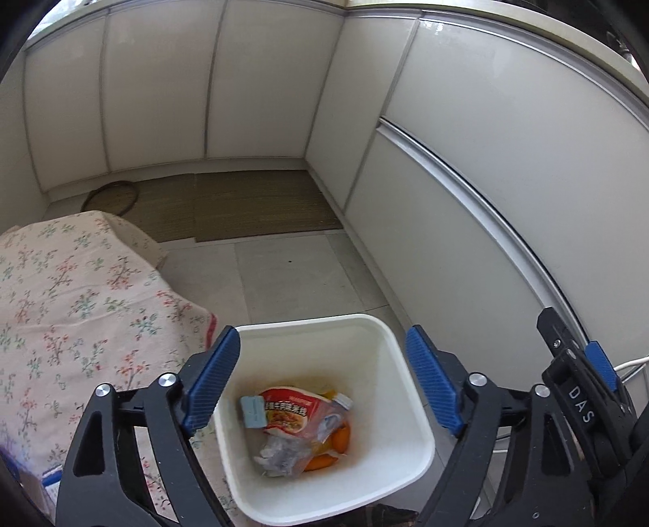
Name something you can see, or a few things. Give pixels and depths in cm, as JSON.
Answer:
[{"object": "trash", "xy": [298, 426], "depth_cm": 34.9}, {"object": "white bin", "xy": [410, 410], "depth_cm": 25.0}]

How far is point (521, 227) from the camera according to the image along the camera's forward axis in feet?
0.940

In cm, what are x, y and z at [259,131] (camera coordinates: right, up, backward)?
(-23.8, 49.3, -80.7)

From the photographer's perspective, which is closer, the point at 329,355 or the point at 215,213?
the point at 329,355

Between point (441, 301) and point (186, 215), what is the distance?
2.489 ft

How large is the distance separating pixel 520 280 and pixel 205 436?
0.456 metres

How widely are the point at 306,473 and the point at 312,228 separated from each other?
693 millimetres

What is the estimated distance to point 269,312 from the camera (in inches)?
22.74

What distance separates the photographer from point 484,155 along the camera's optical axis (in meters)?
0.322

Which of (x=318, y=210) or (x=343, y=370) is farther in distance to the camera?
(x=318, y=210)

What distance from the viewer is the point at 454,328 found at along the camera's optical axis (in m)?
0.431

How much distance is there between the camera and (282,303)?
60.6cm

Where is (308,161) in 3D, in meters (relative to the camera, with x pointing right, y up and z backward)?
(-0.065, 0.418, -0.948)

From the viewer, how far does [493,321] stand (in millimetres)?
347

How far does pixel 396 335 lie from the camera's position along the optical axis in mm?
616

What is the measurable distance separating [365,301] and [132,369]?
0.577 metres

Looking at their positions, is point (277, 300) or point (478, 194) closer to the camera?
point (478, 194)

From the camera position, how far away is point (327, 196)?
36.23 inches
